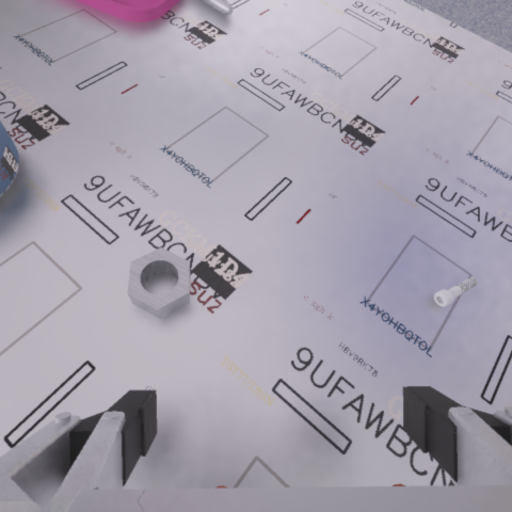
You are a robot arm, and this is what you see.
How much approach distance remains between the fingertips and the bolt? Answer in millimeters. No need to be exact.
Answer: 84
How far into the scene is the spot at x=142, y=76, counting from the camera? Answer in millimeters. No need to be exact.
Answer: 291
Work out how far the nut is from the camera's viewpoint. Answer in millimeters. No need to be exact.
Answer: 202
Sideways, where's the nut compared to the fingertips? Answer in millimeters. No need to be exact.
Answer: 67 left
Camera view: the bolt left or right of the gripper?
Answer: right
Based on the wrist camera, what up or down move of the end effector aligns it with the spot at x=236, y=68? Answer in millimeters. No need to be exact.
Answer: 221 up
How far does the spot at x=142, y=76 sit to either side of the jaws? Answer in millimeters. No need to be exact.
Answer: 99 left
